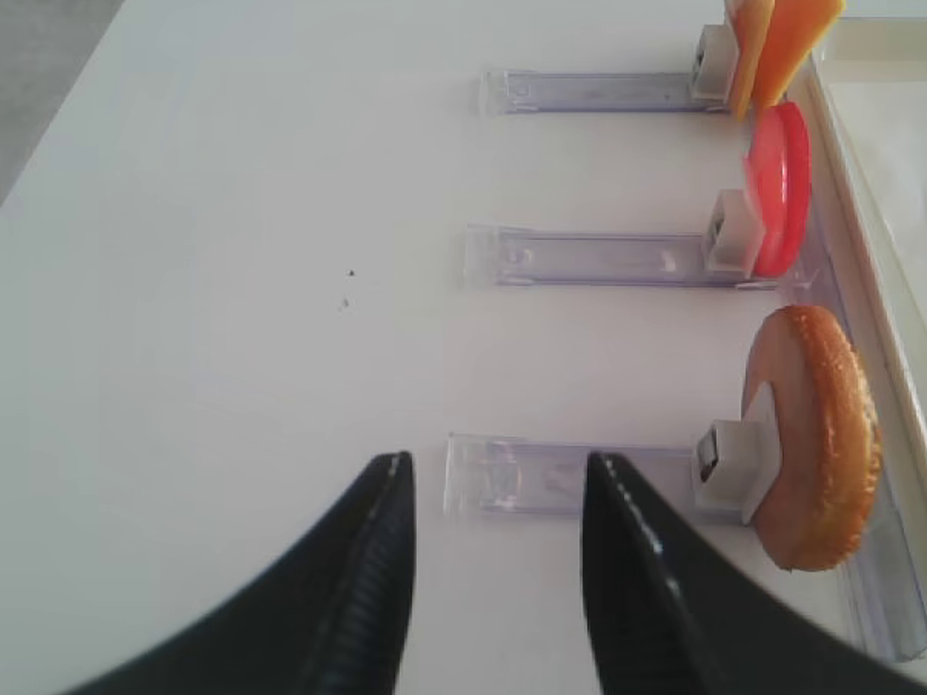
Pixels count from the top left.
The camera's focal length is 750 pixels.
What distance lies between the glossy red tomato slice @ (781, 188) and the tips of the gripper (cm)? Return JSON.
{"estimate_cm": 26.5}
